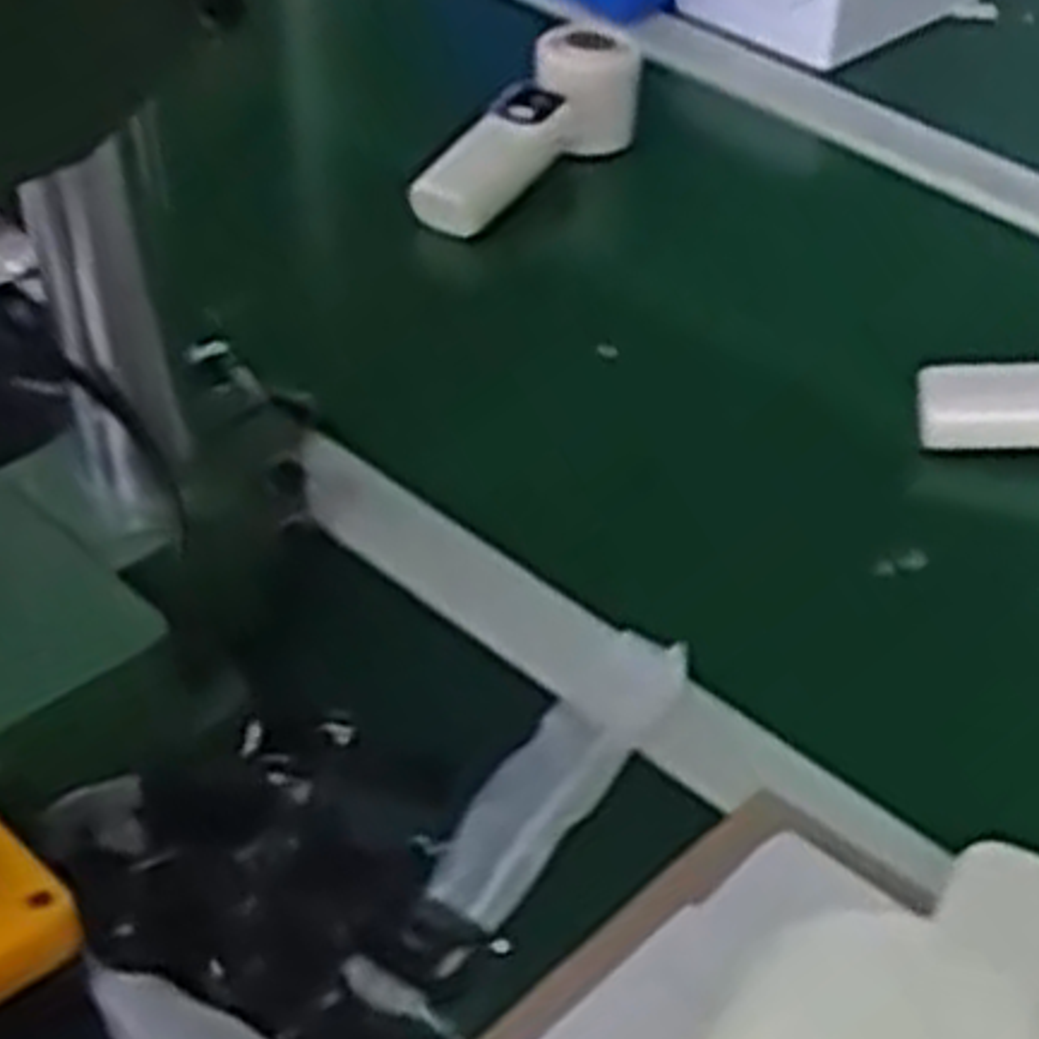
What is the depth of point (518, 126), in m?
0.91
